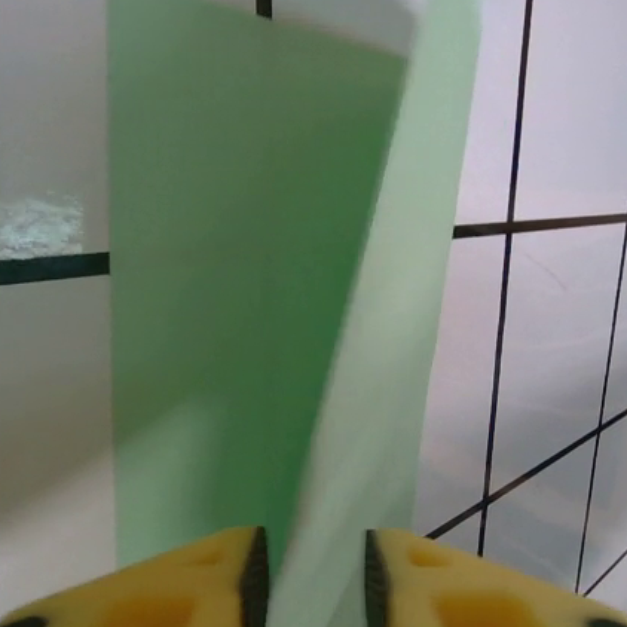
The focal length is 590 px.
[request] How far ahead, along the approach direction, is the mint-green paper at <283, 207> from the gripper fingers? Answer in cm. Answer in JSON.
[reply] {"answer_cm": 6}
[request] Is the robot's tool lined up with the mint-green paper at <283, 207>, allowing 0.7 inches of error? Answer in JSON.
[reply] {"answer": false}
